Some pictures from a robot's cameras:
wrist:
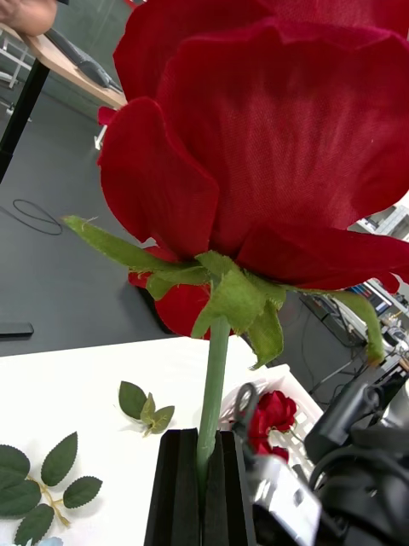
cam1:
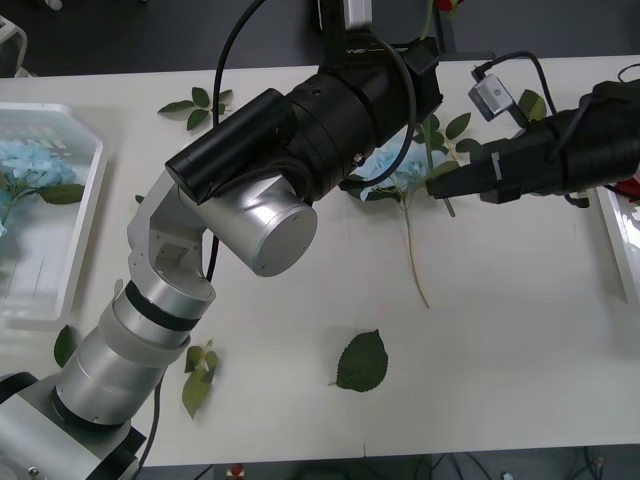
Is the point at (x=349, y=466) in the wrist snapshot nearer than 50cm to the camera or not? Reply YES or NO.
YES
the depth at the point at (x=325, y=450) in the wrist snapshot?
25.5cm
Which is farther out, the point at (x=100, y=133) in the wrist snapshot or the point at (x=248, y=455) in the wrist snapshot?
The point at (x=100, y=133) in the wrist snapshot
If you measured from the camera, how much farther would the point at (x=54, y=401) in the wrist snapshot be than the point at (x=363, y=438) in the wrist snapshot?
24.6cm
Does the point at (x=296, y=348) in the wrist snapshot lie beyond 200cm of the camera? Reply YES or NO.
YES
